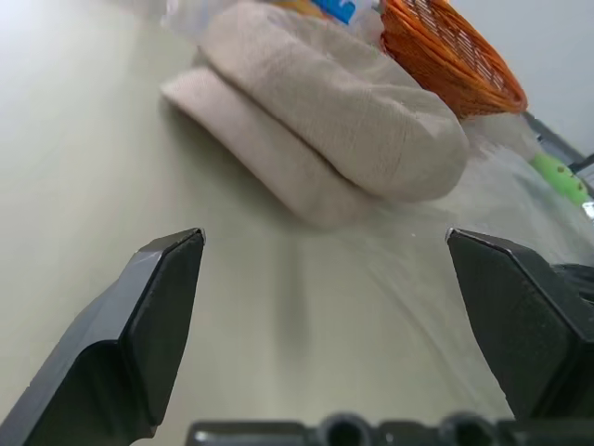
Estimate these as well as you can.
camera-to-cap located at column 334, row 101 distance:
7.4 in
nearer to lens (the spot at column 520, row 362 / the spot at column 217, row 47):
The spot at column 520, row 362
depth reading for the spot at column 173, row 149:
6.9 in
